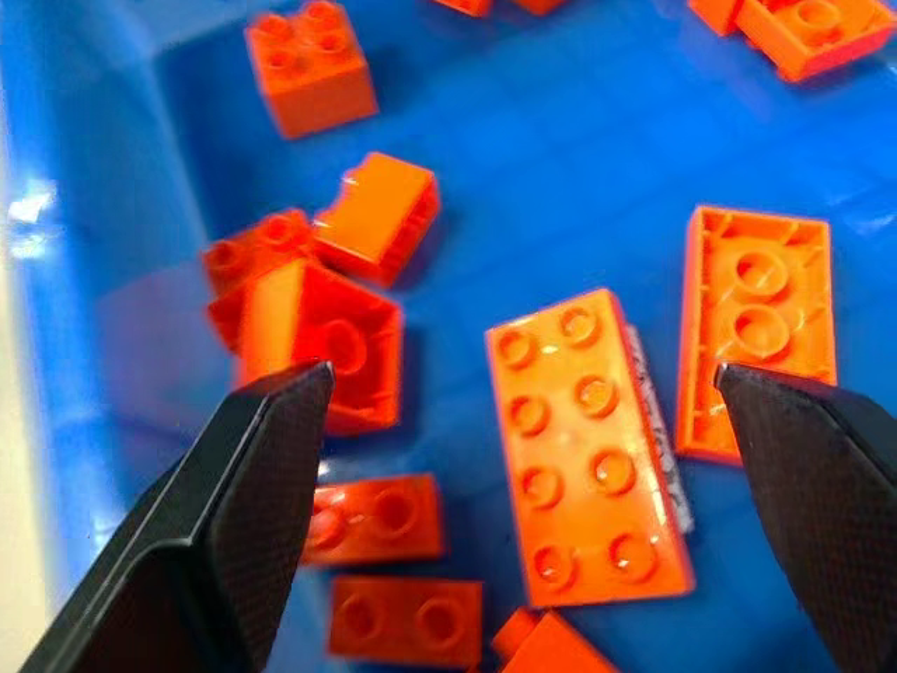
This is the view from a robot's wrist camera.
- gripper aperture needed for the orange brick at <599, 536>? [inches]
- 1.2 in
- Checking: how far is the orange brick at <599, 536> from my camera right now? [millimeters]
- 109 mm
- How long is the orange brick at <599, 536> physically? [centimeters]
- 6.2 cm
